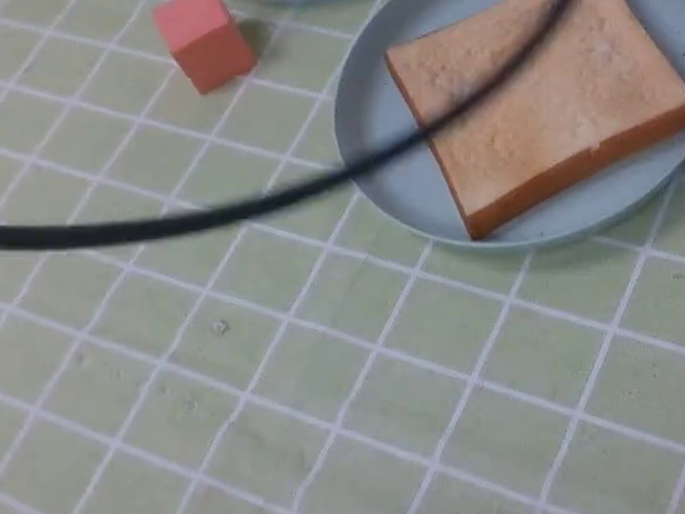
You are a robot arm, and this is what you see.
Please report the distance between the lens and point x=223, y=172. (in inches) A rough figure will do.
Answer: about 23 in
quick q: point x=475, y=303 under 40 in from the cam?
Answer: yep
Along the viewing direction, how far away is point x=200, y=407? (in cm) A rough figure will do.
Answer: about 52 cm
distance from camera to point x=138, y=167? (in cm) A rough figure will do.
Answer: about 61 cm
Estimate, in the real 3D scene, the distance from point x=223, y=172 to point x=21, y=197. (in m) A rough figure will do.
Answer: about 0.12 m
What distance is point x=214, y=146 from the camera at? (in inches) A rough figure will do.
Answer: about 24 in
